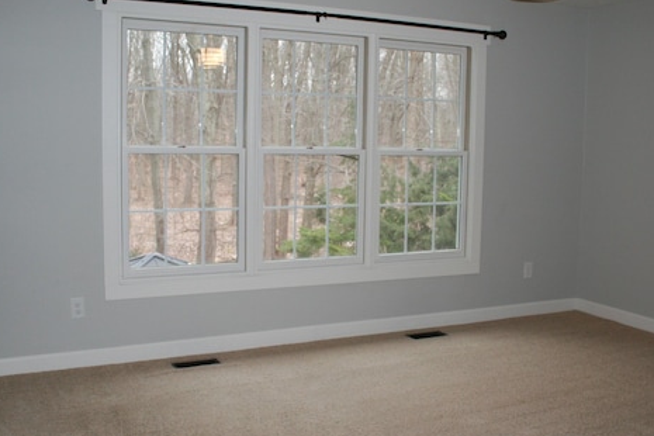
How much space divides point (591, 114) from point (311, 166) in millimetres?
2374

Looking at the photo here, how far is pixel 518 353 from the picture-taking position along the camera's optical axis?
4.72 meters

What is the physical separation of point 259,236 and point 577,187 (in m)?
2.70

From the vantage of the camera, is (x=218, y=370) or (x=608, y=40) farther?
(x=608, y=40)

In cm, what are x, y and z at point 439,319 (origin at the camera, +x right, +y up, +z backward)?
(82, -74, -535)

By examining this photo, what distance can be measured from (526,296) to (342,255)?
5.33 ft

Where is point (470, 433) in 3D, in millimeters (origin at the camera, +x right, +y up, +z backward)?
(672, -1011, -3435)

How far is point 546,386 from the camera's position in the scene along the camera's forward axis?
4.11 meters

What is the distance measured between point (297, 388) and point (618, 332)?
258cm

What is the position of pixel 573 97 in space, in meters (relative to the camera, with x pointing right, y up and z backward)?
(1.93, 0.94, -5.73)

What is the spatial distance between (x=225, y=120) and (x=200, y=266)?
3.06 feet

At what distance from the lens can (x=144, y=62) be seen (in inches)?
173

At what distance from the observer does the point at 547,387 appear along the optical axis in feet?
13.4

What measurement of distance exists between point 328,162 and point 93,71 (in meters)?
1.61

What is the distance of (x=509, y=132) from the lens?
5.49m

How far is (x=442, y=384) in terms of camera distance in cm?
411

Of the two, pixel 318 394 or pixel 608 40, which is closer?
pixel 318 394

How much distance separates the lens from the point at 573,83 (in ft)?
18.7

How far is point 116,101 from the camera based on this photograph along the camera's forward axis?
167 inches

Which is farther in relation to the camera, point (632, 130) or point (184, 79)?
point (632, 130)

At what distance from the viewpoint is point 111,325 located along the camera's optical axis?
440 cm
